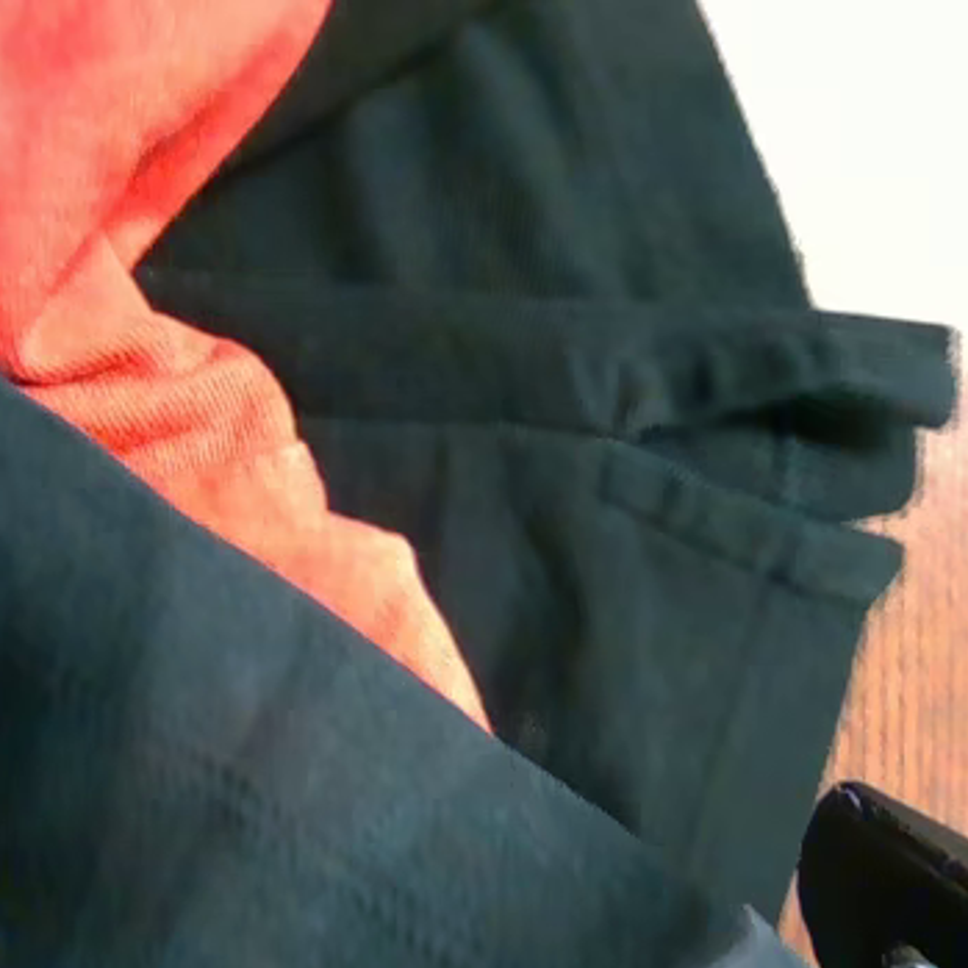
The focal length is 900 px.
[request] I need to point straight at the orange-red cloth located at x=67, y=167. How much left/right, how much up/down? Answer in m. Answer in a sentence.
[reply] The offset is 0.035 metres left and 0.063 metres up.
